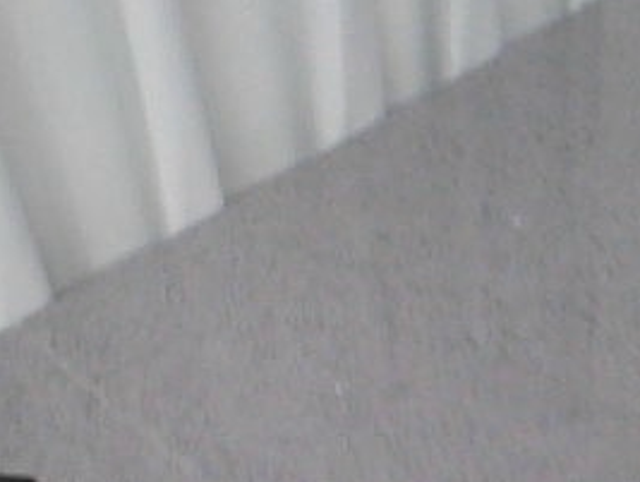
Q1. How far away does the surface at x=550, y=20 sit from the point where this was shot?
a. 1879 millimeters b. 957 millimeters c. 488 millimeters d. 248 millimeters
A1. b. 957 millimeters

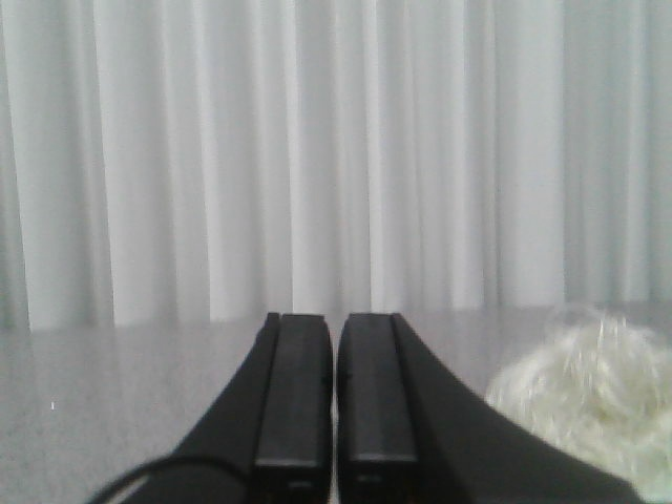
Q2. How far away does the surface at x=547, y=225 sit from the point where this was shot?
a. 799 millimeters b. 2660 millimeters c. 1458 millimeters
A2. a. 799 millimeters

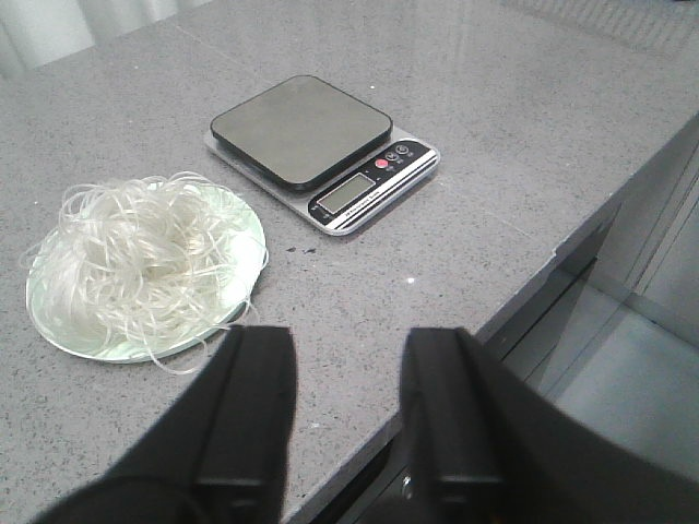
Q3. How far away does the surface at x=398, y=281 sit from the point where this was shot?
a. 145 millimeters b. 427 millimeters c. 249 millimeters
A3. b. 427 millimeters

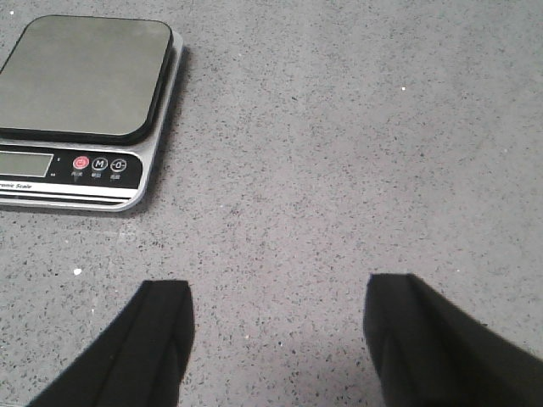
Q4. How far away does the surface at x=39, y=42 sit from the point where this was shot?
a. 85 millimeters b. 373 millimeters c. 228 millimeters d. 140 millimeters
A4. b. 373 millimeters

